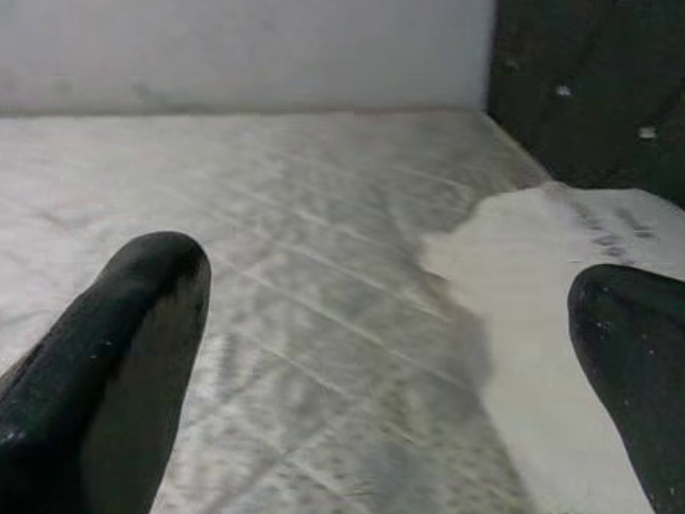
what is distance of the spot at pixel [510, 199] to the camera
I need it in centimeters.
74.5 cm
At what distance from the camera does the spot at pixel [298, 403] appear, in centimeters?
62.3 cm
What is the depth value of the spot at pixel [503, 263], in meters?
0.646 m
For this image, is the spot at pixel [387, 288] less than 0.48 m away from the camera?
nope
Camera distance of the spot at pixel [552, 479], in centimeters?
44.6 cm
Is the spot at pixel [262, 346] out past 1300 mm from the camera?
nope
